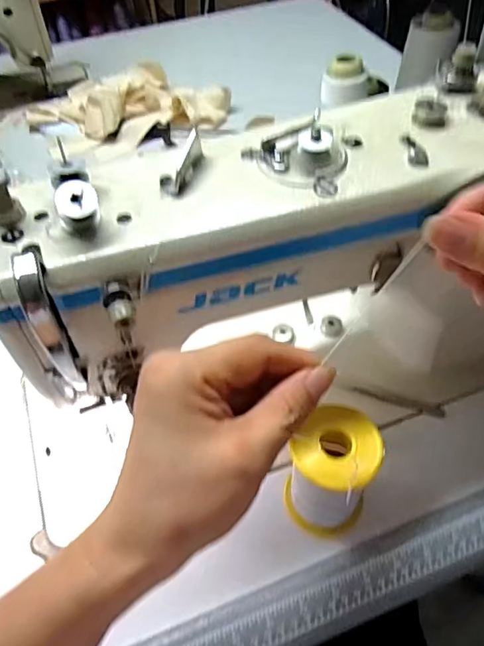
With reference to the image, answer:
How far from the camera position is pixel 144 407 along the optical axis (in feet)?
0.72

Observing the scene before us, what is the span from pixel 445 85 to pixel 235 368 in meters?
0.26

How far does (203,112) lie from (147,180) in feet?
1.66

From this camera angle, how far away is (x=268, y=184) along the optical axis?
0.29 meters

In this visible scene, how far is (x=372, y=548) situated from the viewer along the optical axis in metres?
0.38

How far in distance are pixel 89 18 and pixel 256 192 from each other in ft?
5.20

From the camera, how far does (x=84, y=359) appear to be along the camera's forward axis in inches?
12.44

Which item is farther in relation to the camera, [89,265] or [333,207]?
[333,207]

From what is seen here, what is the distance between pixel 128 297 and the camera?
272 mm

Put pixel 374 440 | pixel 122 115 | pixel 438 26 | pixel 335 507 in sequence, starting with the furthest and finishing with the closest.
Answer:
pixel 122 115 → pixel 438 26 → pixel 335 507 → pixel 374 440

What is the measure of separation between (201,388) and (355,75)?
0.40 metres

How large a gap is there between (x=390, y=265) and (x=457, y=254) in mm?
87

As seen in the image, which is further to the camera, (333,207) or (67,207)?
(333,207)

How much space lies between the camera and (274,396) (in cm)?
23.3

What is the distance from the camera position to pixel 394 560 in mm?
379

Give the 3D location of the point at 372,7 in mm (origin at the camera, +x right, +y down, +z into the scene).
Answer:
(427, -1028, 1679)

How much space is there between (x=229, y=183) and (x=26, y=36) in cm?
64.6

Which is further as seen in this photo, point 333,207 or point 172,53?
point 172,53

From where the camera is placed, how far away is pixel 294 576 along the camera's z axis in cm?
36.6

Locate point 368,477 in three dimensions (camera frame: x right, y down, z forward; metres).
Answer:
(0.079, 0.095, 0.319)

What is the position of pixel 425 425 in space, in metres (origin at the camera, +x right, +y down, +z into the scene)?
(0.158, 0.088, 0.444)

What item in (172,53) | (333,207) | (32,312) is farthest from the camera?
(172,53)

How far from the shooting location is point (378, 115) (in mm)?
330
